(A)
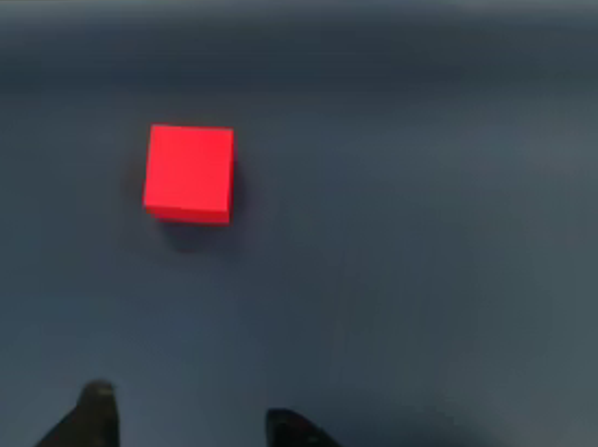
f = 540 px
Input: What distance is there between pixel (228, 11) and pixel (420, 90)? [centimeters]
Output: 7.5 centimeters
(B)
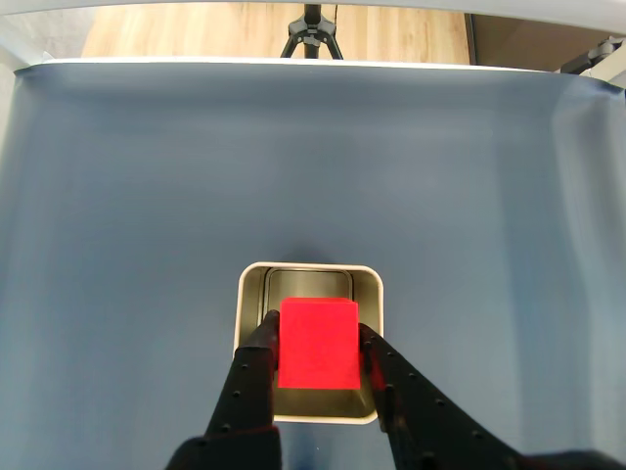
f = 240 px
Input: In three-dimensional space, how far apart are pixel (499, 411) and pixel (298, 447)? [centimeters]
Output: 16.1 centimeters
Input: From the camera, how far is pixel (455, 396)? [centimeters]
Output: 19.0 centimeters
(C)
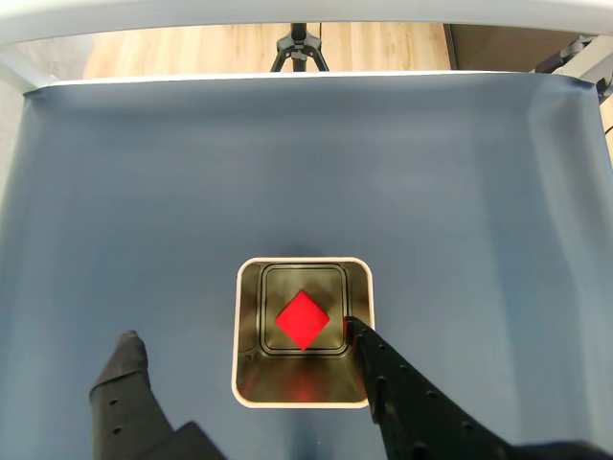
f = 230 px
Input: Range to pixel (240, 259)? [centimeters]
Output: 20.1 centimeters
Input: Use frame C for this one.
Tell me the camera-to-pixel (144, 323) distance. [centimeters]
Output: 19.6 centimeters
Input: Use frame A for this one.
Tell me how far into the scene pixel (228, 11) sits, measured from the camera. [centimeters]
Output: 19.9 centimeters
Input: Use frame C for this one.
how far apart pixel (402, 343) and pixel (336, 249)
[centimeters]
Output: 9.3 centimeters
